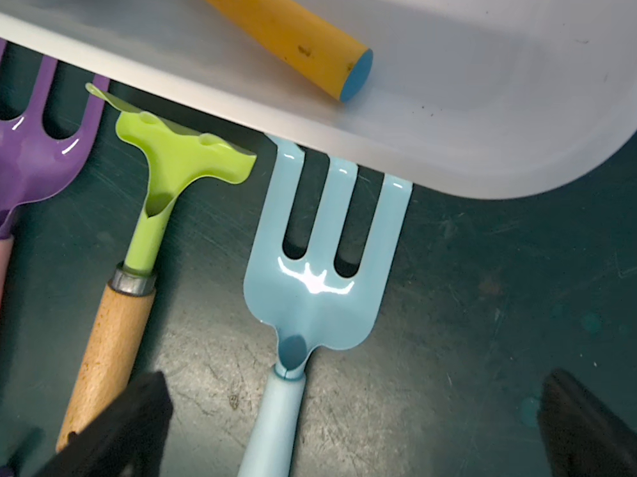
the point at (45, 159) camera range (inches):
8.9
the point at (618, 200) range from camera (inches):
7.2
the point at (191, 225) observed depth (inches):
8.8
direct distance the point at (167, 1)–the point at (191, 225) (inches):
4.2
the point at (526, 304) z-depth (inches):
7.8
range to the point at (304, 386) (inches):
8.4
